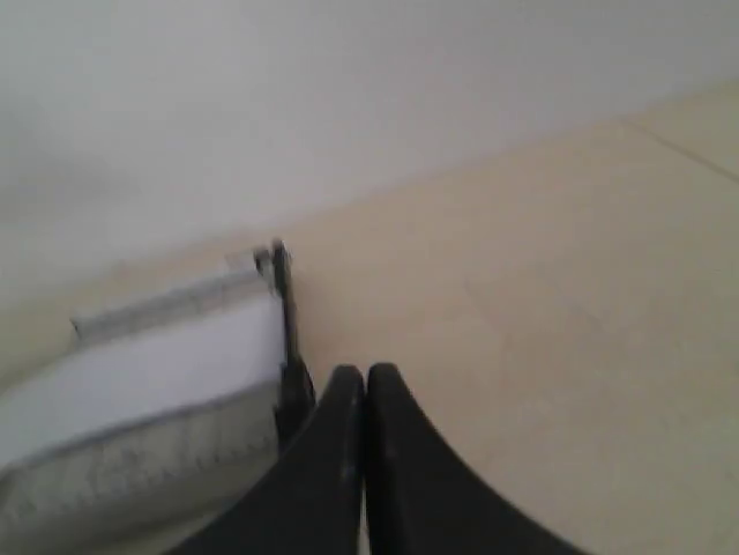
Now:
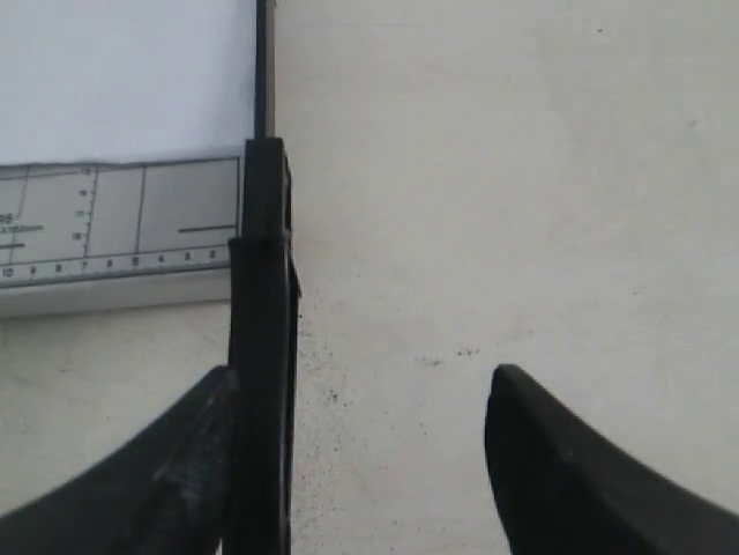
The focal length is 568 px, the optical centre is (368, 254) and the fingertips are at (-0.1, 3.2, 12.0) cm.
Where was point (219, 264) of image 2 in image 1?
[270, 441]
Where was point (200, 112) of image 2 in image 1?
[251, 363]
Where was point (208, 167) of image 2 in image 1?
[259, 392]
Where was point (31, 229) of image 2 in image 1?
[149, 459]
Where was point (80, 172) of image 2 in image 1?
[178, 419]
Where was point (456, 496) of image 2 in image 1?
out of view
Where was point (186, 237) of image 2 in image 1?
[246, 435]
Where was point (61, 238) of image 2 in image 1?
[168, 459]
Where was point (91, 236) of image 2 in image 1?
[186, 453]
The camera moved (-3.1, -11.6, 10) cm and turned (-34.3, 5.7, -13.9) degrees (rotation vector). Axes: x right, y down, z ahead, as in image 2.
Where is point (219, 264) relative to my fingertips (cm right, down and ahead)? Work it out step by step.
Match in image 1: (270, 441)
Lens distortion: small
Without the rotation = (270, 441) rotated by (34.3, -5.7, 13.9) degrees = (209, 56)
Parallax in y = 56 - 264 = -208 px
Pixels from centre = 56 - 254 = -198 px
Depth = (focal length × move down - pixels from centre × move ahead) / parallax = (568 × (-11.6) - (-198) × 10) / (-208) = (-6588.8 - (-1980)) / (-208) = -4608.8 / (-208) = 22.2 cm
Right of the camera = (x - centre x) × depth / focal length = (219 - 368) × 22.2 / 568 = -5.8 cm
Down from the camera = (y - centre y) × depth / focal length = (264 - 254) × 22.2 / 568 = 0.4 cm
Offset = (right, down, depth) - fingertips = (-5.8, 0.4, 22.2) - (-0.1, 3.2, 12.0) = (-5.7, -2.8, 10.2) cm
Between the fingers? no
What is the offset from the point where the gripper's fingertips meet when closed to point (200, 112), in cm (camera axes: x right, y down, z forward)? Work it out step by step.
Match in image 1: (251, 363)
Lens distortion: small
Without the rotation = (251, 363) rotated by (34.3, -5.7, 13.9) degrees = (196, -36)
Parallax in y = -36 - 112 = -148 px
Pixels from centre = -36 - 254 = -290 px
Depth = (focal length × move down - pixels from centre × move ahead) / parallax = (568 × (-11.6) - (-290) × 10) / (-148) = (-6588.8 - (-2900)) / (-148) = -3688.8 / (-148) = 24.9 cm
Right of the camera = (x - centre x) × depth / focal length = (200 - 368) × 24.9 / 568 = -7.4 cm
Down from the camera = (y - centre y) × depth / focal length = (112 - 254) × 24.9 / 568 = -6.2 cm
Offset = (right, down, depth) - fingertips = (-7.4, -6.2, 24.9) - (-0.1, 3.2, 12.0) = (-7.3, -9.4, 12.9) cm
Between the fingers? no
